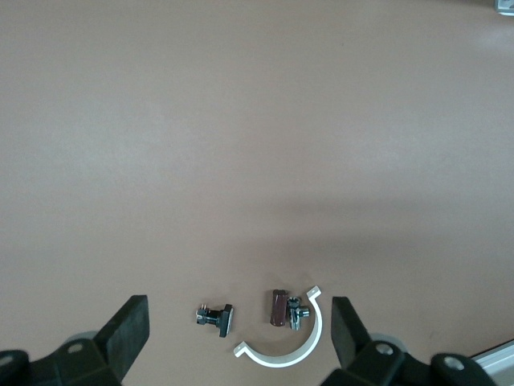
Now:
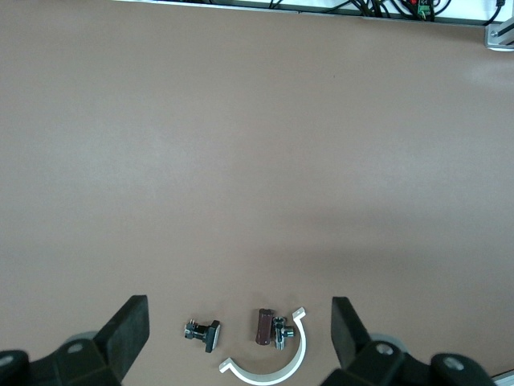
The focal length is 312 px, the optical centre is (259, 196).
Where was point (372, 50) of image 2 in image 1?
[381, 16]
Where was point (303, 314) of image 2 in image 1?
[318, 292]
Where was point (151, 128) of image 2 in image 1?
[151, 103]
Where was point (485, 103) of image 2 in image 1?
[494, 70]
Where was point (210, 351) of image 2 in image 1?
[224, 335]
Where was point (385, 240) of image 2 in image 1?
[398, 213]
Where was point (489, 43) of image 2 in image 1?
[500, 7]
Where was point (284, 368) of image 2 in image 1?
[300, 348]
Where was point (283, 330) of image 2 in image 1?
[298, 311]
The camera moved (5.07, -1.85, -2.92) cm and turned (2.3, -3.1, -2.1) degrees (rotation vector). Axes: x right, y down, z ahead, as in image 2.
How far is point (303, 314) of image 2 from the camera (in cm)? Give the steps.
Match in image 1: (318, 292)
Lens distortion: small
Without the rotation = (318, 292) rotated by (-2.3, 3.1, 2.1) degrees = (333, 310)
Shift in x = 333 - 303 = 30 px
Pixels from centre = 333 - 259 = 74 px
Depth = (focal length * move right - pixels from centre * move ahead) / shift = (312 * 5.07 - 74 * (-2.92)) / 30 = (1581.84 - (-216.08)) / 30 = 1797.92 / 30 = 59.9 cm
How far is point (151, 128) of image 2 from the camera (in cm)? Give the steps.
Match in image 1: (151, 103)
Lens distortion: small
Without the rotation = (151, 103) rotated by (-2.3, 3.1, 2.1) degrees = (174, 114)
Shift in x = 174 - 151 = 23 px
Pixels from centre = 174 - 259 = -85 px
Depth = (focal length * move right - pixels from centre * move ahead) / shift = (312 * 5.07 - (-85) * (-2.92)) / 23 = (1581.84 - 248.2) / 23 = 1333.64 / 23 = 58.0 cm
